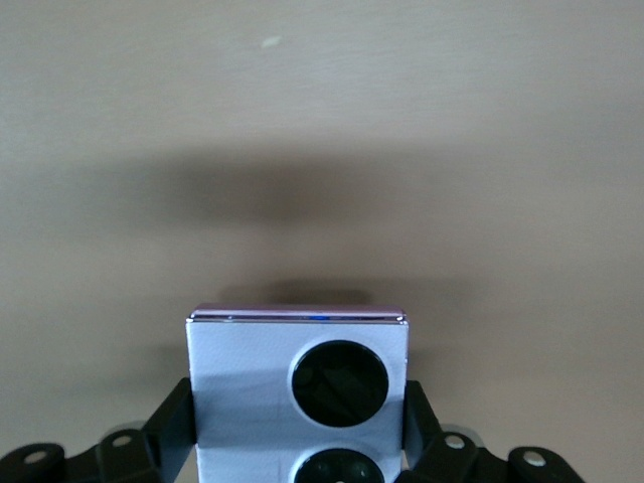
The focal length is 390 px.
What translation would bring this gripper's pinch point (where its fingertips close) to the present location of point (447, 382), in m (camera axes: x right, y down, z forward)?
(0.067, 0.002, 0.017)

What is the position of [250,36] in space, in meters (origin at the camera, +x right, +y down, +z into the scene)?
(-0.026, -0.074, 0.136)

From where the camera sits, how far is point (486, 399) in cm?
18.5

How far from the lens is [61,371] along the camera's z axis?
0.175 m

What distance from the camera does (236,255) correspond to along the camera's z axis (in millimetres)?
161

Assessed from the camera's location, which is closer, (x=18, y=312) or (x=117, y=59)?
(x=117, y=59)

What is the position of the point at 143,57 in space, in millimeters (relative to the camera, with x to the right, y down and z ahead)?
(-65, -67, 137)

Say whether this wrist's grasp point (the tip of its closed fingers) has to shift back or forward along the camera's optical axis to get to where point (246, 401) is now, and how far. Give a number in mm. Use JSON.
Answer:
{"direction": "back", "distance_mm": 36}

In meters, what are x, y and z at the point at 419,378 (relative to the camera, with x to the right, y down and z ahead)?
(0.044, 0.062, 0.180)

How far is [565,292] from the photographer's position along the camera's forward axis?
169 mm

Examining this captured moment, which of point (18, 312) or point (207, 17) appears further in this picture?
point (18, 312)

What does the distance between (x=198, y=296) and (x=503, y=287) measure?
5.14 inches

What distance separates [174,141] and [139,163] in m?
0.016

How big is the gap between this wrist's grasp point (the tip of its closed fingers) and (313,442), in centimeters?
3.5

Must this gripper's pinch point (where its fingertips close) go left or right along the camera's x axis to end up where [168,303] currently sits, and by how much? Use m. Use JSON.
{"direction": "left", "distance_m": 0.057}

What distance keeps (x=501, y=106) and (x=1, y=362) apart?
0.776 ft

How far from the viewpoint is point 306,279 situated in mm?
164

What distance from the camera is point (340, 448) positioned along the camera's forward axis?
130 mm

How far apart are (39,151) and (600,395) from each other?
0.266 meters

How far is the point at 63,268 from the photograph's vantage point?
0.160 metres

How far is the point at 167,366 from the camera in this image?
0.574ft

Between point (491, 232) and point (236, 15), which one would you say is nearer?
point (236, 15)

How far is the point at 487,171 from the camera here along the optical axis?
0.501 feet

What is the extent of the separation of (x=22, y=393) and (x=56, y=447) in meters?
0.100

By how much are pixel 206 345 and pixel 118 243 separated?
6.5 centimetres
